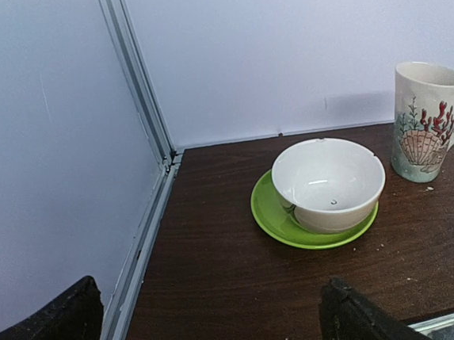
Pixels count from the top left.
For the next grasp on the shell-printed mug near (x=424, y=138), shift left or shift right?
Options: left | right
right
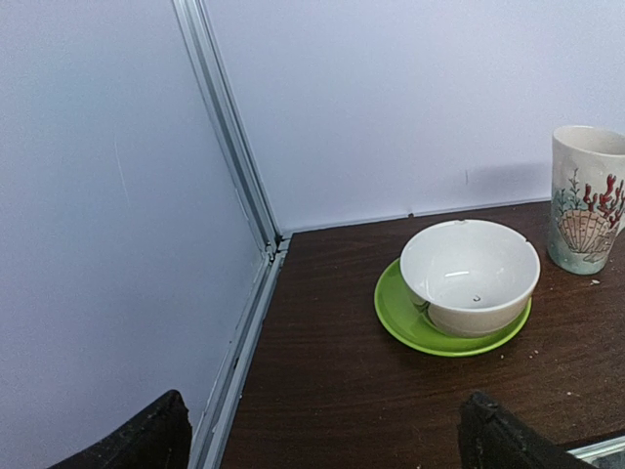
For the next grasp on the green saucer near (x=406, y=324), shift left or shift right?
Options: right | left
right
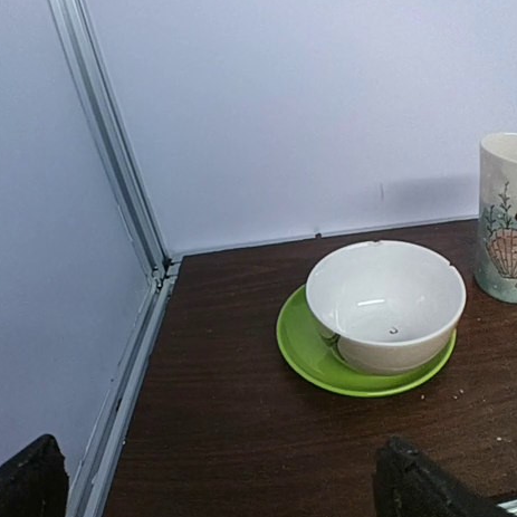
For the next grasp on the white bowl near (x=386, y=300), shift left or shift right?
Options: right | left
right
